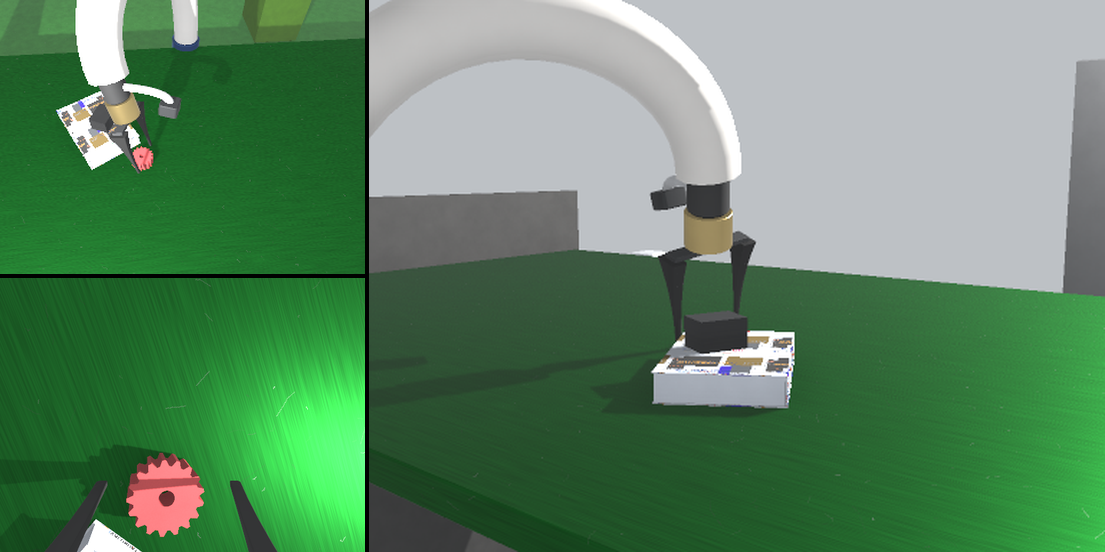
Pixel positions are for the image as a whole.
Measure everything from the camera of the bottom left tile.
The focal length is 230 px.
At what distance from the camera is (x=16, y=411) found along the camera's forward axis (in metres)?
0.15

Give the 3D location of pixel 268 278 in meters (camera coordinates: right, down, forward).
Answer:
(0.066, -0.103, 0.176)

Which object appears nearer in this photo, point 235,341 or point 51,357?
point 51,357

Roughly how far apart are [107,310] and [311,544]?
9.64 inches

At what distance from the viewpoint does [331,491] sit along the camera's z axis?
19.7cm

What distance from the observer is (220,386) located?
0.571 feet

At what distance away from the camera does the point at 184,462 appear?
0.528ft

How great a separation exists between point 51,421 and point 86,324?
0.07 meters

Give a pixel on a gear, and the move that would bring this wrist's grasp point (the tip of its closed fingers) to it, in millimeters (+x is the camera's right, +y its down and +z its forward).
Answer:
[167,504], offset (0, 14, -1)

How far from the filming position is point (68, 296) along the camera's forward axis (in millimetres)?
152

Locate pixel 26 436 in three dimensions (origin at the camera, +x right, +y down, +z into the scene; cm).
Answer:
(-10.2, 1.4, 15.2)

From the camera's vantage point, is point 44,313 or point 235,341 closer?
point 44,313

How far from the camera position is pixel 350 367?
0.635ft

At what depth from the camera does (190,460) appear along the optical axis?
0.568ft

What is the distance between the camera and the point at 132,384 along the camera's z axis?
0.16 metres

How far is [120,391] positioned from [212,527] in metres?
0.12

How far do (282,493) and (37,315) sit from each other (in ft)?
0.72
